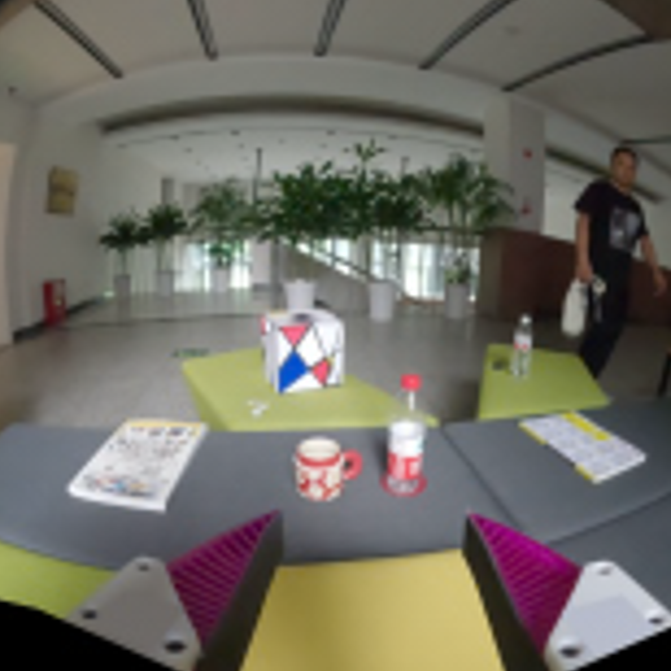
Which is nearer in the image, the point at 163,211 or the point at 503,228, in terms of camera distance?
the point at 503,228

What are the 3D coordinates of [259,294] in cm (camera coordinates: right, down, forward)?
(-125.1, -69.0, 614.5)

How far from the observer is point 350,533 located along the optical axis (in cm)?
56.4

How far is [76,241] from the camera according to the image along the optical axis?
15.862 ft

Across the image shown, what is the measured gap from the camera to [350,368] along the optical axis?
278.7cm

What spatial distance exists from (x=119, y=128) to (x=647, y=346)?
8.669 meters

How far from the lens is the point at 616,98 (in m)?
2.810

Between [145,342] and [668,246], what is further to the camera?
[668,246]

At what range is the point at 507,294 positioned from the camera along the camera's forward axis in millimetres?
4556

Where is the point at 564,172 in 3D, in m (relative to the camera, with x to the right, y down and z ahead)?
(4.659, -3.615, 6.437)

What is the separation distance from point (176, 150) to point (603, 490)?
8500mm

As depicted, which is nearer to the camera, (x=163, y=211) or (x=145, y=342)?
(x=145, y=342)

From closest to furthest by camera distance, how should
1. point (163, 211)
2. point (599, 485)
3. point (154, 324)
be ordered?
point (599, 485) → point (154, 324) → point (163, 211)

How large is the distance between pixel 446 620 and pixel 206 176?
10862 millimetres

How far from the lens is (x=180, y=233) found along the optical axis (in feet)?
19.288

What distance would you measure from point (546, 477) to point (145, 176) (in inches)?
363.30

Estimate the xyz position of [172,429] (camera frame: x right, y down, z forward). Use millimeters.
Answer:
(-410, 220, 865)

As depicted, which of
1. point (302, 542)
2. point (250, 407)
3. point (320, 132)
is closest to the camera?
point (302, 542)

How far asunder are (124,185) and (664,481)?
27.550 ft

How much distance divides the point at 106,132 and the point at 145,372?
5158mm

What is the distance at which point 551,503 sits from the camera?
0.602 m

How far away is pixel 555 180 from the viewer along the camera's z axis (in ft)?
23.896

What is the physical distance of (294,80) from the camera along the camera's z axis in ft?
13.445
